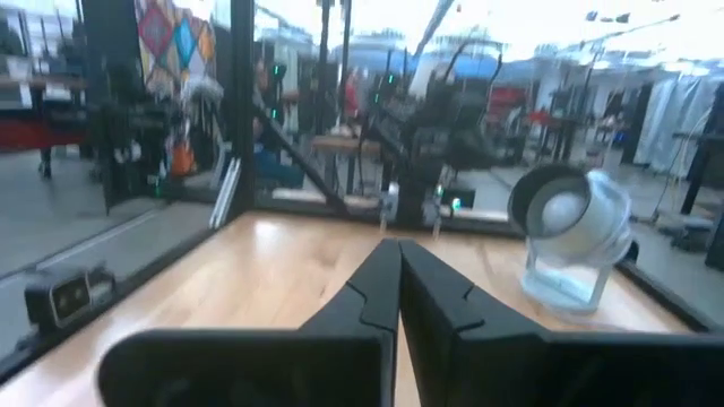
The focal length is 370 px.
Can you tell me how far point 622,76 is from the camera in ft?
13.210

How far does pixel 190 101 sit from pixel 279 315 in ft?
7.020

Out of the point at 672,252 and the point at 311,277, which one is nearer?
the point at 311,277

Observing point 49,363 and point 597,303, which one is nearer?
point 49,363

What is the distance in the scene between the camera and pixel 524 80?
4.428 m

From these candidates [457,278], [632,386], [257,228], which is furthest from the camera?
[257,228]

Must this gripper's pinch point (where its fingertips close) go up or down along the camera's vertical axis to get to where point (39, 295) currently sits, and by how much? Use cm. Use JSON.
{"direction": "down", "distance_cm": 7.3}

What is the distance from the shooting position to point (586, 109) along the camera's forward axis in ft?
13.939

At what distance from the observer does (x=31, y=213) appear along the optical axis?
111.22 inches

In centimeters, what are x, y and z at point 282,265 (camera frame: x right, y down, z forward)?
(-12.1, 9.9, 56.1)

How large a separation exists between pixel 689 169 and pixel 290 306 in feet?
14.751

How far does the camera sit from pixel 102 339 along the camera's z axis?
0.366 m

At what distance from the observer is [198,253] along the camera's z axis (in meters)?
0.576

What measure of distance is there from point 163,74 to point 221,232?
3.355 meters

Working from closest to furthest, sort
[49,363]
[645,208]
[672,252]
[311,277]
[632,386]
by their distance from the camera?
1. [632,386]
2. [49,363]
3. [311,277]
4. [672,252]
5. [645,208]

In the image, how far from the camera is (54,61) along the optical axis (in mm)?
3146

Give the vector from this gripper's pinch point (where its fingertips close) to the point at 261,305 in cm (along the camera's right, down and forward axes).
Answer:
(-13.3, 11.1, 33.9)

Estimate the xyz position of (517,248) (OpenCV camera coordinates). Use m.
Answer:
(0.298, 0.091, 0.697)

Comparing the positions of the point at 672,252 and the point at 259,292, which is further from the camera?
the point at 672,252

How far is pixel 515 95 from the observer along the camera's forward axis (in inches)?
177.34

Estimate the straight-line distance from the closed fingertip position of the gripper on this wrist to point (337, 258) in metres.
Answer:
0.497

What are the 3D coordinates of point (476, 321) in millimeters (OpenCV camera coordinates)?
(19, 20, 60)

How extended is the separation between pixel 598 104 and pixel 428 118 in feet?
14.806

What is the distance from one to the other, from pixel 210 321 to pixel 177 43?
3760 millimetres

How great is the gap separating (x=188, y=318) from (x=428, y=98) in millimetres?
490

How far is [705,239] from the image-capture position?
119.59 inches

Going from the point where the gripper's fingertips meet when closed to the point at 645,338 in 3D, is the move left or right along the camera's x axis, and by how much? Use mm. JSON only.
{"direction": "right", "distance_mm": 17}
